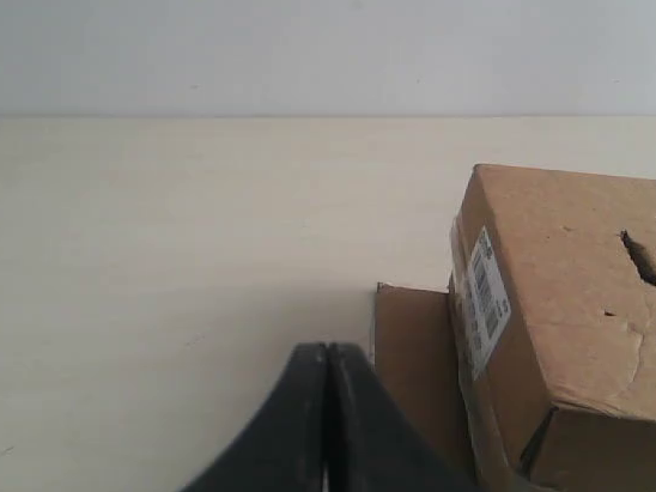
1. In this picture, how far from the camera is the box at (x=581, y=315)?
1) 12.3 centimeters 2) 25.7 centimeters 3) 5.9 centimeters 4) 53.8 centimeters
2
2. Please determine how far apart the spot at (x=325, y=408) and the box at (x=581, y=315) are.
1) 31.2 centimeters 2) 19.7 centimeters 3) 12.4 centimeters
2
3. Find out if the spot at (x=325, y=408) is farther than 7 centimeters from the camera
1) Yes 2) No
1
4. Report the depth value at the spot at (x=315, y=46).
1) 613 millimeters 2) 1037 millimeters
1
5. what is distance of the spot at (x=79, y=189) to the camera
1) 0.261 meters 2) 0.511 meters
2
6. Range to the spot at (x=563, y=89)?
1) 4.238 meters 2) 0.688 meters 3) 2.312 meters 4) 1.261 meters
2
